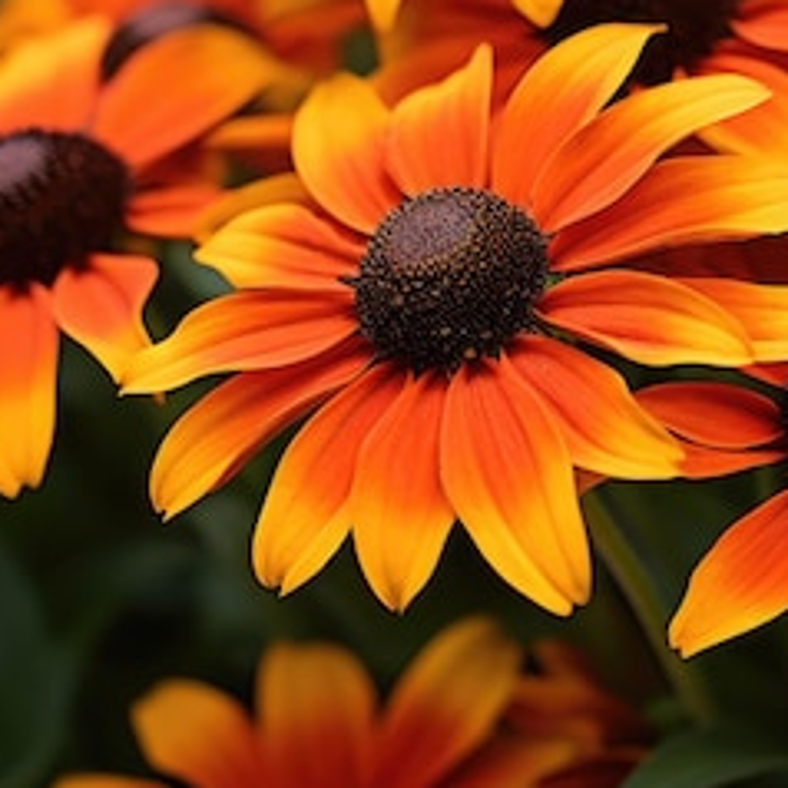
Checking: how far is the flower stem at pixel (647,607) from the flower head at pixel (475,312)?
~46 mm.
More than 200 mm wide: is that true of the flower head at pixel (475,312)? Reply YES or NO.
NO.
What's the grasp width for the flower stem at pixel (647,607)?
~4 mm.
